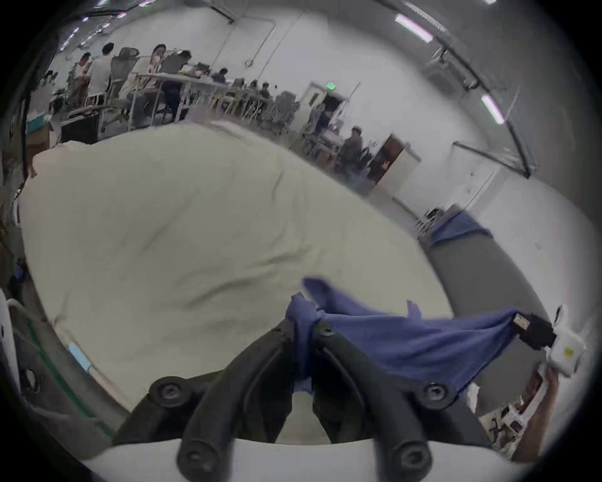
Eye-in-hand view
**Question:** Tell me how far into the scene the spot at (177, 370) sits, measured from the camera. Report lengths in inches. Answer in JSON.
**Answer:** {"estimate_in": 6.7}

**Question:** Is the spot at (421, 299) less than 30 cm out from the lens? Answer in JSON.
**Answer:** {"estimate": false}

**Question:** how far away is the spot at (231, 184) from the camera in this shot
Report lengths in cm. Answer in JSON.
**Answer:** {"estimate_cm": 54.6}

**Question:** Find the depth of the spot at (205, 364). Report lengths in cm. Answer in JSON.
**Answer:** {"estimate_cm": 19.9}

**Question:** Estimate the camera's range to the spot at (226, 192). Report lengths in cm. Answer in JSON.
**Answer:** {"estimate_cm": 50.5}

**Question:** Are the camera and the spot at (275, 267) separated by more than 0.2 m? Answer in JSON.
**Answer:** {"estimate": true}

